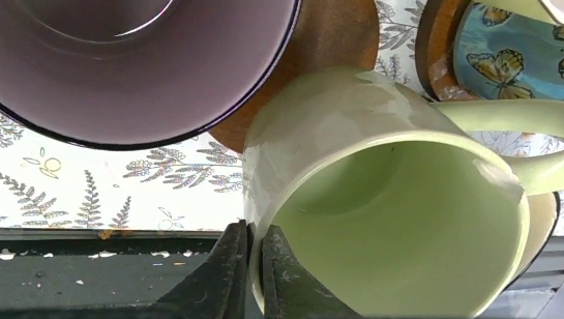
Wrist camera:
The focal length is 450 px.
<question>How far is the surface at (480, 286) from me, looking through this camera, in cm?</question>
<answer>15.3cm</answer>
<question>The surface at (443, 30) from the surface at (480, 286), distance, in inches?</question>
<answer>6.5in</answer>
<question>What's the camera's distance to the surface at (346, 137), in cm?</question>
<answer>12.6cm</answer>
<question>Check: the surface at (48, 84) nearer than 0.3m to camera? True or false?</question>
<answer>True</answer>
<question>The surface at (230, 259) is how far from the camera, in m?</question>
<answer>0.105m</answer>
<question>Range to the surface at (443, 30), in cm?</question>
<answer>26.6cm</answer>
